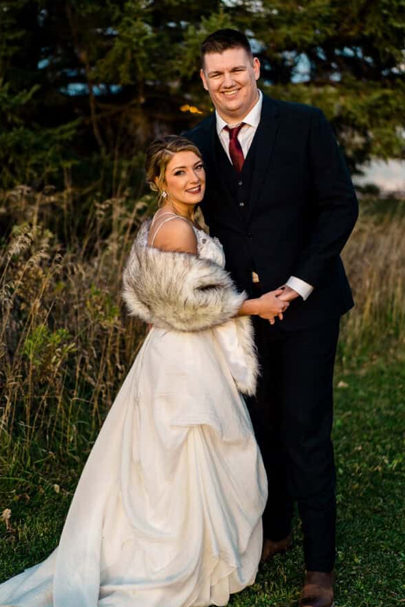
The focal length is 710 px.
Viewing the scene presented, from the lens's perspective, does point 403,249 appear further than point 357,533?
Yes

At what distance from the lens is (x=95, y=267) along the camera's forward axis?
5.26 m

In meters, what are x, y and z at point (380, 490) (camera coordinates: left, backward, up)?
(-1.06, -4.27, -1.12)

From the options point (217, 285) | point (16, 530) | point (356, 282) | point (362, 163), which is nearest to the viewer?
point (217, 285)

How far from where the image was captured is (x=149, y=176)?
10.2 ft

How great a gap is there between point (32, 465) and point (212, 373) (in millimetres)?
1735

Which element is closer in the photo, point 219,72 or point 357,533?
point 219,72

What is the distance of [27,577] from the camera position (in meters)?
3.11

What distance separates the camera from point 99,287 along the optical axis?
16.9 feet

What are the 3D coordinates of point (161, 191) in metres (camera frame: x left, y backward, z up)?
(0.18, -3.09, 0.48)

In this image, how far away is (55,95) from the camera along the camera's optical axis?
7.93m

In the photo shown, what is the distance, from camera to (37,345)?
420cm

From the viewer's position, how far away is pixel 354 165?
996 cm

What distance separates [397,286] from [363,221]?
1.44 m

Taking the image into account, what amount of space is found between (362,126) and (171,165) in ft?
20.4

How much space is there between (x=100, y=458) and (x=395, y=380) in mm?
3743

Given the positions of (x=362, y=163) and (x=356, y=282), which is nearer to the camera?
(x=356, y=282)

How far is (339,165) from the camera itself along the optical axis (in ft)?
9.74

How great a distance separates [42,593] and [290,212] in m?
1.89

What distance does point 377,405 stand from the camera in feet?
18.6

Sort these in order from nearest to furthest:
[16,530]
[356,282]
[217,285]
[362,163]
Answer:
[217,285] → [16,530] → [356,282] → [362,163]

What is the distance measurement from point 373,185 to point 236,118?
895 centimetres

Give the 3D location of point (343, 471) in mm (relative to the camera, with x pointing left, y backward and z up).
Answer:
(-891, -4531, -1062)
